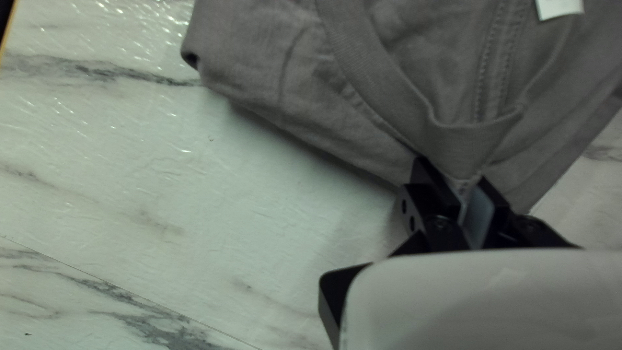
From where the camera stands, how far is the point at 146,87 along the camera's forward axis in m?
0.186

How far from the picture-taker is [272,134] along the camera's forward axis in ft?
0.640

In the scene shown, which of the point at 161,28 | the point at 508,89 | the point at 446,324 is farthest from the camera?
the point at 161,28

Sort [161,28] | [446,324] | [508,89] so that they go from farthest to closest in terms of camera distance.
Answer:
1. [161,28]
2. [508,89]
3. [446,324]

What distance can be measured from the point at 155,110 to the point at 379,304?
16.8cm

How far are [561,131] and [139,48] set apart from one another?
8.60 inches

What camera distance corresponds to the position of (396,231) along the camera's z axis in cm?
21.5

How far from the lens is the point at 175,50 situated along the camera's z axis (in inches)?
7.14

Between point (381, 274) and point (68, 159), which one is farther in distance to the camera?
point (68, 159)

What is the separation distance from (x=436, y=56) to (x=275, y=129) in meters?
0.090

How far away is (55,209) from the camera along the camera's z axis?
0.670 ft

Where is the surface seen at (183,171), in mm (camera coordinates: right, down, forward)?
(-71, -2, 200)

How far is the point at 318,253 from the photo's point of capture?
0.218m

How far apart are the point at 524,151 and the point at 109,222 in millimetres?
233

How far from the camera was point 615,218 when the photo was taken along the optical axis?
0.220 metres

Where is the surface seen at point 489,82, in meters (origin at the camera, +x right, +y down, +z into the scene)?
(0.083, -0.042, 0.154)

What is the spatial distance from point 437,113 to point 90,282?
22.9 cm

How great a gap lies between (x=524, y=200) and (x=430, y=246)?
4.46 inches

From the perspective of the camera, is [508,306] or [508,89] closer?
[508,306]

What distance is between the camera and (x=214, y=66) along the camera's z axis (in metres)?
0.159

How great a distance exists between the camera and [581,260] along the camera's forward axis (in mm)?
76

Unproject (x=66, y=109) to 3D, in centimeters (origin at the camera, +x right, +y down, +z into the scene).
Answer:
(-13.1, -3.6, 18.8)
